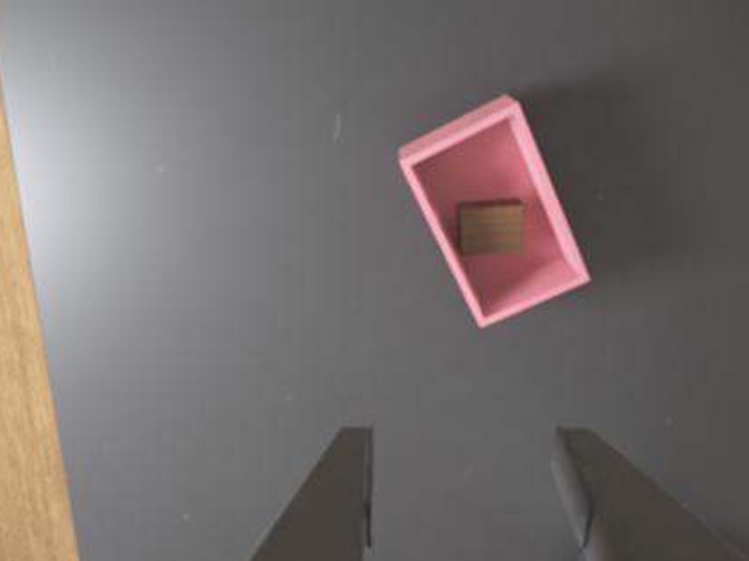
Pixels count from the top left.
### distance left right from fingers to the spot at pixel <244, 390>? Answer in cm. Just the number. Count left as positive.
10.0

### Estimate the sideways and vertical offset of the block at pixel <490, 226> from the gripper's line of sight. Answer in cm. Just the number. Positive means left and up.
-3.1, 0.8

### What's the approach-axis offset to the tray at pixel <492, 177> from the fingertips? Answer in cm. Just the number.
17.7

